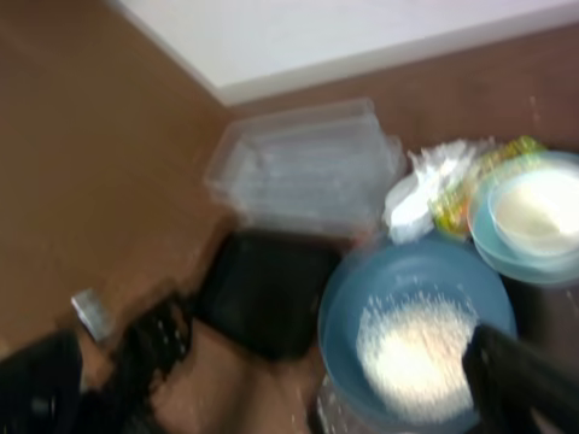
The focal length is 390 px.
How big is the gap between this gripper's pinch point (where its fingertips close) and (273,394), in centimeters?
48.6

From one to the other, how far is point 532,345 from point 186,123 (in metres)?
0.930

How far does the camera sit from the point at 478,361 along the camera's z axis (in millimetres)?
93

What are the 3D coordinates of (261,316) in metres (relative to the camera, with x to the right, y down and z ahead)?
(-0.046, 0.157, 0.616)

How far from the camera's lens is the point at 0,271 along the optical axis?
0.798m

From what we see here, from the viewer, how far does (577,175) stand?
0.340 metres

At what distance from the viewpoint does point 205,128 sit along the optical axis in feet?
3.597

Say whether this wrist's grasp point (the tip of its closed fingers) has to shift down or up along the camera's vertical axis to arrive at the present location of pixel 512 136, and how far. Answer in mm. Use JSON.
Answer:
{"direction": "up", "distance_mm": 133}

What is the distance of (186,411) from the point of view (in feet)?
2.040

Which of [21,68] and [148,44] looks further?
[148,44]

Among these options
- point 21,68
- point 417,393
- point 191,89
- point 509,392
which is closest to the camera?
point 509,392

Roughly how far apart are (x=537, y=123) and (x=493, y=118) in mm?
54

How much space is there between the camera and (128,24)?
0.935 metres

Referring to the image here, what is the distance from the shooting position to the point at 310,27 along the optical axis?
2.395ft

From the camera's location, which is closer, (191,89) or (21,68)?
(21,68)

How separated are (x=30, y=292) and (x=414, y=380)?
82.6cm

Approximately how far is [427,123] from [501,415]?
561 mm

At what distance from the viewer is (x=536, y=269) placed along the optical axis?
374mm

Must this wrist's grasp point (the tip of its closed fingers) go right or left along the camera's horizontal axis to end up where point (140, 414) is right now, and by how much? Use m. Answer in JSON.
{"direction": "left", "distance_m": 0.160}

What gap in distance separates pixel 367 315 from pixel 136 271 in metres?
0.676

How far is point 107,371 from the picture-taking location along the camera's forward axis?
0.420 metres

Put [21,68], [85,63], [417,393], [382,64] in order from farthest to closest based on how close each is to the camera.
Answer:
[85,63] > [21,68] > [382,64] > [417,393]

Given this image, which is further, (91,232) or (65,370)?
(91,232)

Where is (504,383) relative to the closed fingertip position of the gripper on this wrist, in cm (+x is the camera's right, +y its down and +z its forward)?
(5.0, 0.0, -1.1)

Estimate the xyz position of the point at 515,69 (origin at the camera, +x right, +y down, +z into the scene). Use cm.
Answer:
(30.3, -19.9, 54.0)

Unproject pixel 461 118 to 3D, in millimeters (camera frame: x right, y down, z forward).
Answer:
(239, -137, 558)

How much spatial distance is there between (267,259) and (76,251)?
1.699ft
